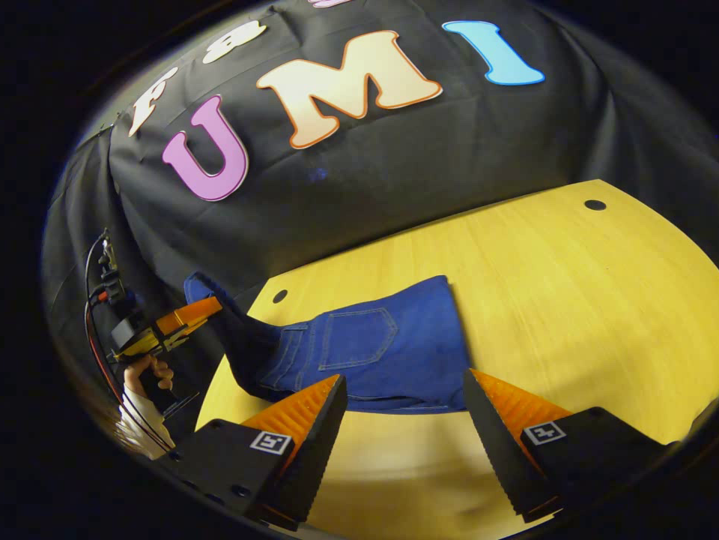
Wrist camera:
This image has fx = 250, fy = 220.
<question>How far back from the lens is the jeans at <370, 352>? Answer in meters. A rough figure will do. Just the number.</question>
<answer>0.32</answer>
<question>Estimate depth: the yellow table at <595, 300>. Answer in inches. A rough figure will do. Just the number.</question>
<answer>8</answer>
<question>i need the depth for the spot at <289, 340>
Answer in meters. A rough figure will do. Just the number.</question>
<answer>0.45</answer>
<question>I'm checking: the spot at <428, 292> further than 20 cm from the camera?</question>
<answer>yes</answer>
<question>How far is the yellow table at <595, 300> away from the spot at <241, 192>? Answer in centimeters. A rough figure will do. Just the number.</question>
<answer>81</answer>
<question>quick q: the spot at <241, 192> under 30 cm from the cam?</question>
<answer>no</answer>
